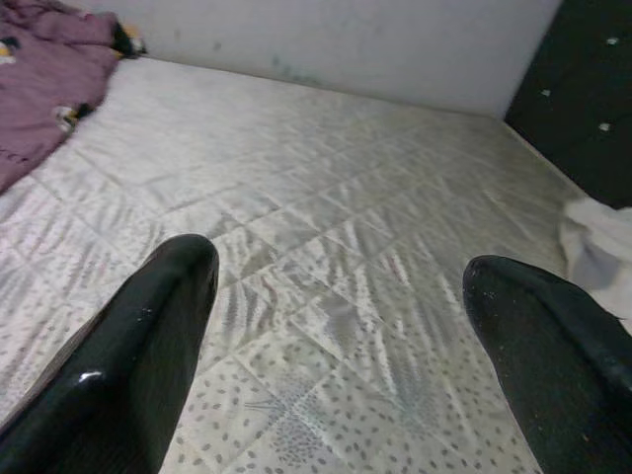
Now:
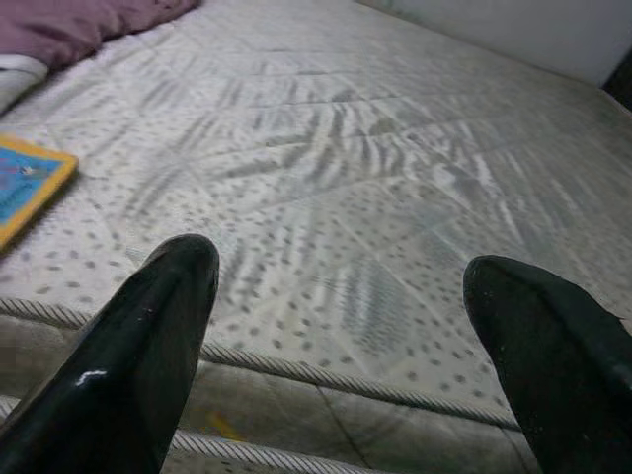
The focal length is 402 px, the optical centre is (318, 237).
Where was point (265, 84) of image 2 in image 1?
[127, 241]
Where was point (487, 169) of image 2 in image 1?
[367, 287]
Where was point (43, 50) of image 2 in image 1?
out of view
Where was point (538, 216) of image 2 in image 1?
[417, 339]
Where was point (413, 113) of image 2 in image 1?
[294, 229]
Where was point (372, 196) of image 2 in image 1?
[229, 380]
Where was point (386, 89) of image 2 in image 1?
[268, 201]
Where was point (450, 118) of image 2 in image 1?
[336, 222]
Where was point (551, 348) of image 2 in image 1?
on the gripper
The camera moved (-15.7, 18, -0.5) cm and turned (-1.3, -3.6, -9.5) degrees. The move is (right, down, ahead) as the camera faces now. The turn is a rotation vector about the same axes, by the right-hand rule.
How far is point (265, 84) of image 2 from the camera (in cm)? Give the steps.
In image 1: (127, 241)
Lens distortion: small
Corrected for the turn = (127, 241) rotated by (1.3, 3.6, 9.5) degrees = (159, 203)
Disparity in y = 203 - 84 = 119 px
Pixels from centre = 203 - 237 = -34 px
Depth = (focal length × move down - pixels from centre × move ahead) / disparity = (402 × 18 - (-34) × (-0.5)) / 119 = (7236 - 17) / 119 = 7219 / 119 = 60.7 cm
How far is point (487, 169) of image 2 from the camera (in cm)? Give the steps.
In image 1: (367, 287)
Lens distortion: small
Corrected for the turn = (367, 287) rotated by (1.3, 3.6, 9.5) degrees = (384, 288)
Disparity in y = 288 - 169 = 119 px
Pixels from centre = 288 - 237 = 51 px
Depth = (focal length × move down - pixels from centre × move ahead) / disparity = (402 × 18 - 51 × (-0.5)) / 119 = (7236 - (-25.5)) / 119 = 7261.5 / 119 = 61.0 cm
